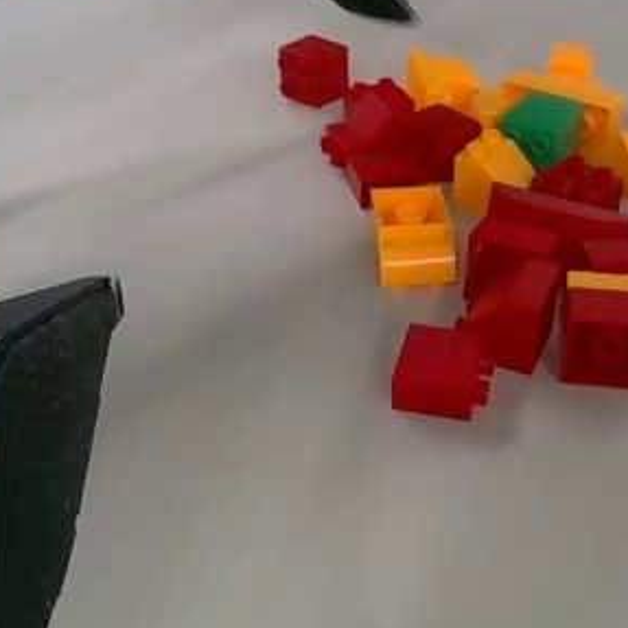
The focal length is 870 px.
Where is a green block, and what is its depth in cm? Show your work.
Pixel: (545, 125)
Edge pixels: (526, 99), (572, 152)
Size in the image = √((572 − 526)² + (152 − 99)²) = 70 px
Physical size ≈ 3.5 cm
Depth = focal length × physical size ÷ size in the image = 870 × 3.5 ÷ 70 = 43.5 cm
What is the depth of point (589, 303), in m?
0.300
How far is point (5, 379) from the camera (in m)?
0.072
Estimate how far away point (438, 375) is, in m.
0.290
